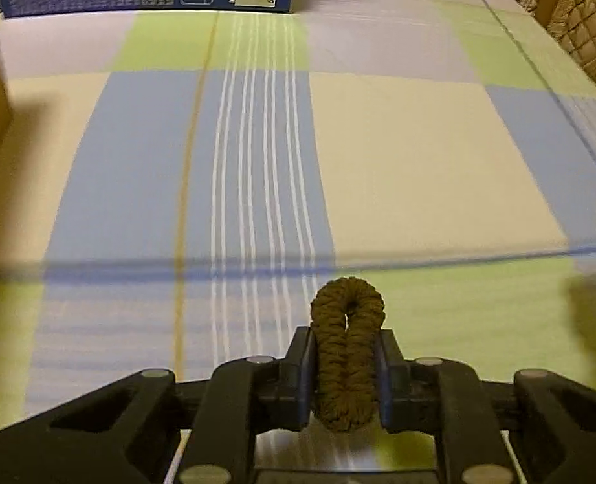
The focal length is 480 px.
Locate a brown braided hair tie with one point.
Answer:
(346, 330)

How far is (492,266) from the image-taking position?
0.25 m

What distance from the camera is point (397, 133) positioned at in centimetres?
30.8

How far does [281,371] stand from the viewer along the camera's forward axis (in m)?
0.11

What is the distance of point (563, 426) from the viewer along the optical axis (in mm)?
68

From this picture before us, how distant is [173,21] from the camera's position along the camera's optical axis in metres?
0.37

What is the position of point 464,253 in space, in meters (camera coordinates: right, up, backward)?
(0.090, -0.007, -0.251)

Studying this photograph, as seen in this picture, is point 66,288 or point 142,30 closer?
point 66,288

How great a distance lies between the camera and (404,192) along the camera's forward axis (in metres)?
0.27

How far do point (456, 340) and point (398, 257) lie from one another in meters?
0.05

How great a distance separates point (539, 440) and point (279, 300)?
0.518 ft

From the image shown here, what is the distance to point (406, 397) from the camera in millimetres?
95

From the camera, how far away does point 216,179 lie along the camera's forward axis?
265 millimetres

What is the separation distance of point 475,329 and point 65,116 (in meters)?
0.28

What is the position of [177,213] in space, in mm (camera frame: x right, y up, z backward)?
(-63, 15, -247)

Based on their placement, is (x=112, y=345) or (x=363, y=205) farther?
(x=363, y=205)

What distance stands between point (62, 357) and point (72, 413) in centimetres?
12.9

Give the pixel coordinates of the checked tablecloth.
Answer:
(393, 162)

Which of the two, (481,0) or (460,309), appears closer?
(460,309)
